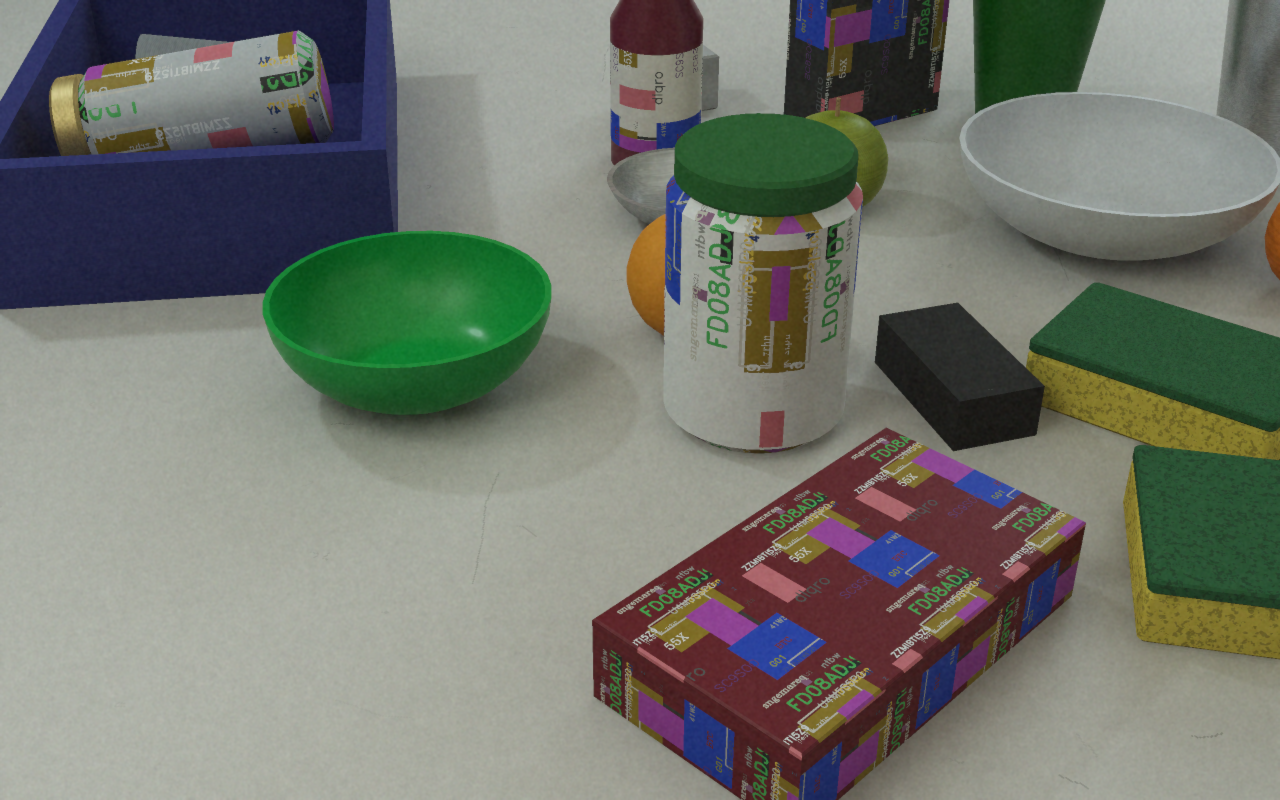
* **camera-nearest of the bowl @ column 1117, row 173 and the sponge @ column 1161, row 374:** the sponge
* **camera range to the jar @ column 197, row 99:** 30.9 inches
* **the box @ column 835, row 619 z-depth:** 20.1 inches
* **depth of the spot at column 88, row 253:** 29.7 inches
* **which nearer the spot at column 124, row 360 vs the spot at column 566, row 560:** the spot at column 566, row 560
